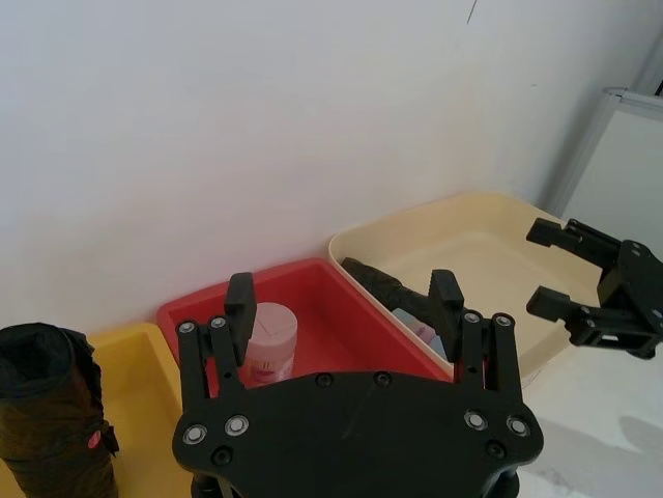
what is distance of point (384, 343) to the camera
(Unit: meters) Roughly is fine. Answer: Point (384, 343) sits about 0.38 m away.
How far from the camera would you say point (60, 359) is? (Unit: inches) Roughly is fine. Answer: I'd say 8 in.
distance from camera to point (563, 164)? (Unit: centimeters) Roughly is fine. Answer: I'd say 91 cm.
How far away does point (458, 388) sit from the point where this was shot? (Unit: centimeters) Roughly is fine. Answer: 12 cm.
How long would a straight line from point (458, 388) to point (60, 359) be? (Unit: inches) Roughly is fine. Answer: ~7 in
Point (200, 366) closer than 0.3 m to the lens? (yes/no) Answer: Yes
